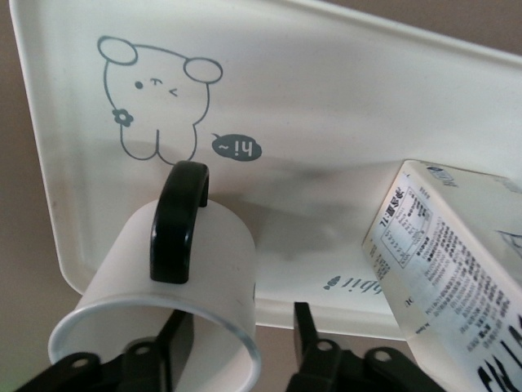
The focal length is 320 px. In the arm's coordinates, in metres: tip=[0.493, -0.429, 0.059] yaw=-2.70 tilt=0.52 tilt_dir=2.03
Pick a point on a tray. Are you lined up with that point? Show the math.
Tray: pixel (303, 100)
Going straight down, the gripper lands at: (243, 319)
Error right in the picture ≈ 0.035 m
Error up in the picture ≈ 0.092 m
Picture right, in the arm's axes = (cos(yaw), sin(yaw)) = (cos(-2.70), sin(-2.70)) = (-0.904, -0.427)
Picture up, in the arm's axes = (-sin(yaw), cos(yaw)) = (0.427, -0.904)
Move = error right · picture right + error up · picture up = 0.035 · (-0.904, -0.427) + 0.092 · (0.427, -0.904) = (0.008, -0.098) m
Goal = tip + move = (0.493, -0.429) + (0.008, -0.098) = (0.501, -0.527) m
Distance to move = √(0.008² + (-0.098)²) = 0.098 m
Lined up (within 0.02 m)? 0.098 ≥ 0.02, so no
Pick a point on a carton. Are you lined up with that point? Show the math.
Carton: pixel (443, 244)
Going straight down, the gripper lands at: (243, 319)
Error right in the picture ≈ 0.096 m
Error up in the picture ≈ 0.041 m
Picture right, in the arm's axes = (cos(yaw), sin(yaw)) = (cos(-2.70), sin(-2.70)) = (-0.904, -0.427)
Picture up, in the arm's axes = (-sin(yaw), cos(yaw)) = (0.427, -0.904)
Move = error right · picture right + error up · picture up = 0.096 · (-0.904, -0.427) + 0.041 · (0.427, -0.904) = (-0.069, -0.078) m
Goal = tip + move = (0.493, -0.429) + (-0.069, -0.078) = (0.424, -0.507) m
Distance to move = √((-0.069)² + (-0.078)²) = 0.104 m
Lined up (within 0.02 m)? 0.104 ≥ 0.02, so no
